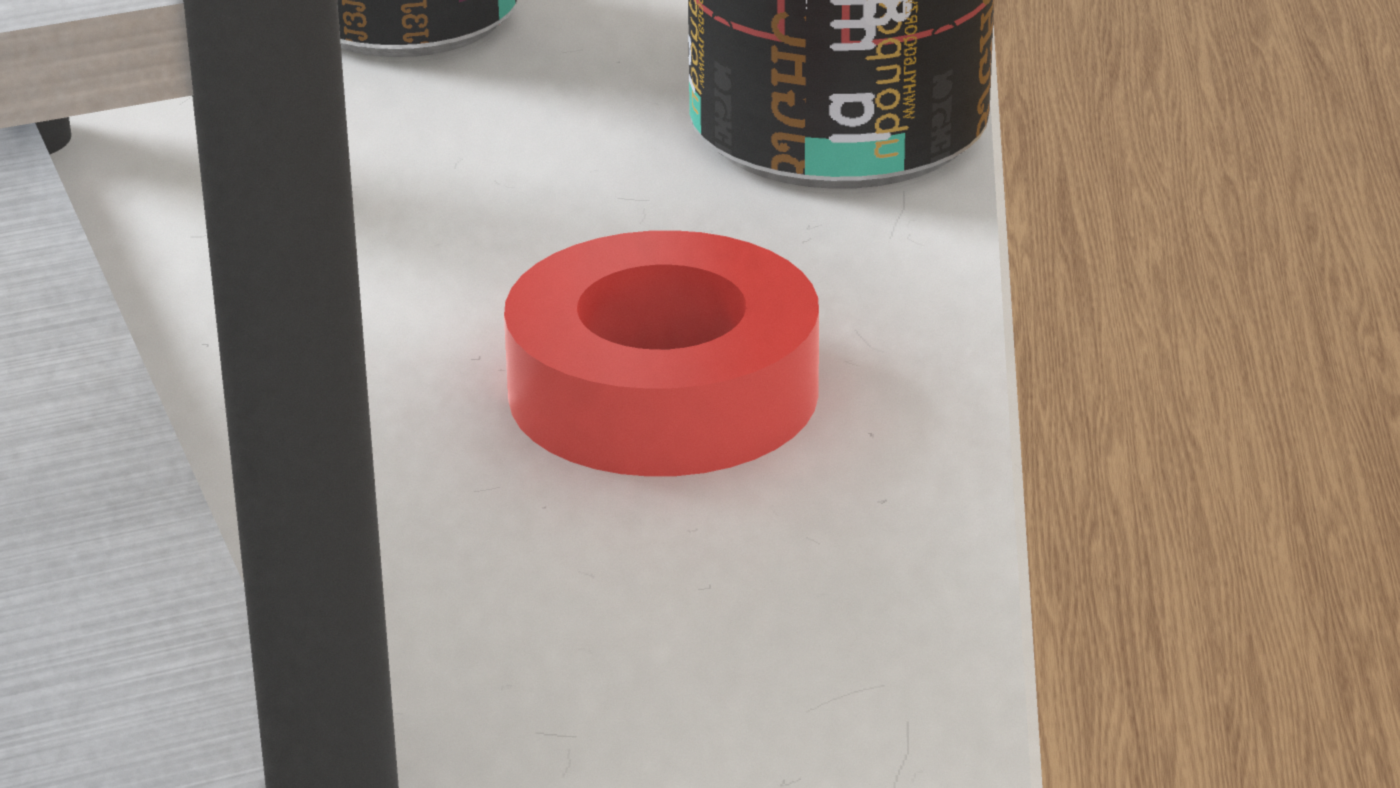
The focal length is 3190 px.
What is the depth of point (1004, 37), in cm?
249.2
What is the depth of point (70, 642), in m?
0.52
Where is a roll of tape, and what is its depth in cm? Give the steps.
Location: (663, 390)
Edge pixels: (506, 353), (818, 353)
Size in the image = 818 - 506 = 312 px
Real size ≈ 5.8 cm
Depth = focal length * real size / size in the image = 3190 * 5.8 / 312 = 59.3 cm
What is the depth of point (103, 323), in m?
0.61
